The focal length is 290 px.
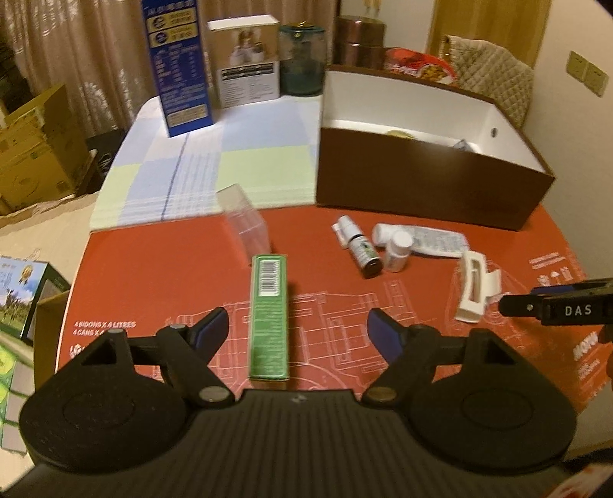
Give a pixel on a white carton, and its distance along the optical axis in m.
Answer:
(245, 61), 0.481 m

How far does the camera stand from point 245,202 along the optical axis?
1.023 ft

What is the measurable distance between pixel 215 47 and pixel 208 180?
0.280 meters

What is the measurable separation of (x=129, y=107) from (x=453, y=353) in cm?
175.6

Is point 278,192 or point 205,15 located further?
point 205,15

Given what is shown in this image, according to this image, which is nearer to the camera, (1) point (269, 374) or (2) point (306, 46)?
(1) point (269, 374)

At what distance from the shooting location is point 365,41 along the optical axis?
1.572 feet

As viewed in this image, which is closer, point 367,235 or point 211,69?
point 367,235

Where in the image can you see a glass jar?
(302, 61)

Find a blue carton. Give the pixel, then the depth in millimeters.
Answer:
(178, 65), 382 millimeters

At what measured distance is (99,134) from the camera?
1.344 m

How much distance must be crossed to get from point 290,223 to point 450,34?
0.728 m

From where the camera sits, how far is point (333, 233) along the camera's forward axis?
0.354 m

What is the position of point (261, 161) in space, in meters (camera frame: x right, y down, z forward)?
(-0.059, -0.129, 0.438)

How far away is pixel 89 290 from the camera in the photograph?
0.289m

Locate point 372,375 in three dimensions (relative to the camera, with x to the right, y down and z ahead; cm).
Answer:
(7.1, 12.7, 24.6)

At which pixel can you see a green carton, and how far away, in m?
(269, 316), 0.225 m

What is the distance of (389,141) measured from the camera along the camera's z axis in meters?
0.286

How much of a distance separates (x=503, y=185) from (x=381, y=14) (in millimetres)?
883

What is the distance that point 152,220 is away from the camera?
1.180 ft

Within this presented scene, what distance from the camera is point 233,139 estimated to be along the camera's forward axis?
475 millimetres
